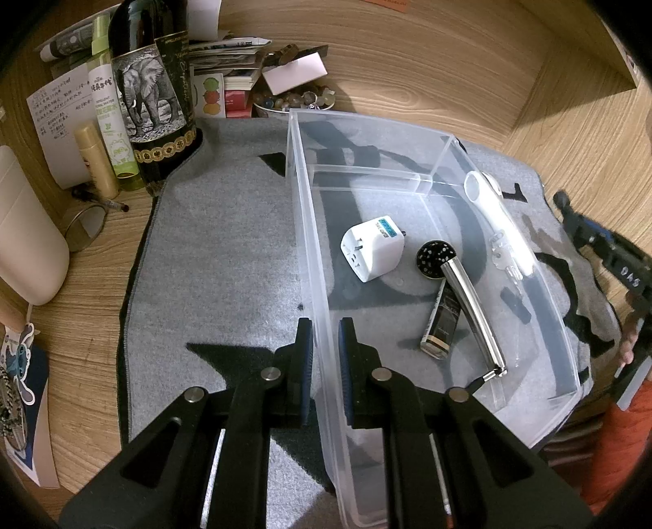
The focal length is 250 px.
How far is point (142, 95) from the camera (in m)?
0.120
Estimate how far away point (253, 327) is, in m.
0.154
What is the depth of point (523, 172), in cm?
34.1
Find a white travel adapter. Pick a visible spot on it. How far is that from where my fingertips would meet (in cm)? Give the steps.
Where the fingertips would meet: at (325, 328), depth ≈ 13.1 cm
White travel adapter: at (372, 247), depth ≈ 15.6 cm
Forward = object depth - fingertip depth = 15.6 - 13.1 = 2.5 cm
Right of the fingertips ≈ 2.9 cm
Down from the fingertips ≈ -4.5 cm
Straight-line distance = √(forward² + right² + down²) = √(2.5² + 2.9² + (-4.5)²) = 5.9 cm
